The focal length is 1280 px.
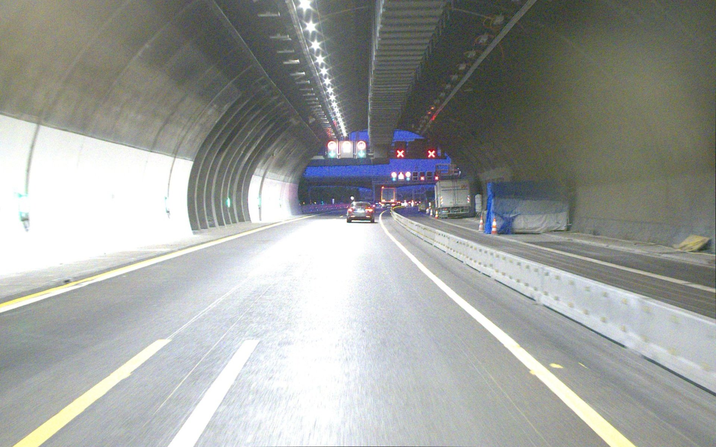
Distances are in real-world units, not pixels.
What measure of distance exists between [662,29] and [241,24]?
1146 centimetres

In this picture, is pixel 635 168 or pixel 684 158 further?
pixel 635 168

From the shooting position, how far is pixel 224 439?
821 centimetres

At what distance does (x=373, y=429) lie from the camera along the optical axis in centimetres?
848

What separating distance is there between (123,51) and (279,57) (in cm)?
1935

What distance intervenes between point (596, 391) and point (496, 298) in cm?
935

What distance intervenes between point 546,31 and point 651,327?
3144 cm

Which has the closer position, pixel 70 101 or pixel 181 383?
pixel 181 383

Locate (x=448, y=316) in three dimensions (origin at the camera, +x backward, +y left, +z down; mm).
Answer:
(-16671, -1206, 1268)

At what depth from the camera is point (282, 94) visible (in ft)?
194

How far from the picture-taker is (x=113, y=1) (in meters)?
24.9

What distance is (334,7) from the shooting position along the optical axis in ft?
138

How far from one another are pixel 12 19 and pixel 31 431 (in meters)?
13.6

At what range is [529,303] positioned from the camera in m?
18.6

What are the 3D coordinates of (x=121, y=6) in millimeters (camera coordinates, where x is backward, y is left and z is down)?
(-25530, 4680, -4229)

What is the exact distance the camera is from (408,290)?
70.0ft

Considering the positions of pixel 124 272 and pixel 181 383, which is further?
pixel 124 272

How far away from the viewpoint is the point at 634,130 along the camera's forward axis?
45.3 meters

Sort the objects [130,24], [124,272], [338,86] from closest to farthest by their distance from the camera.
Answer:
[124,272]
[130,24]
[338,86]

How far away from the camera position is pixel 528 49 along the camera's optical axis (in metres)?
47.7

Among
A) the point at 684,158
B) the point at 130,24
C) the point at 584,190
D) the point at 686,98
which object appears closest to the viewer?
the point at 130,24

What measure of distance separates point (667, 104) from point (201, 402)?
31.5 m

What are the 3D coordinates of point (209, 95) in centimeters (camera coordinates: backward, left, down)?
(-4325, 495, -416)
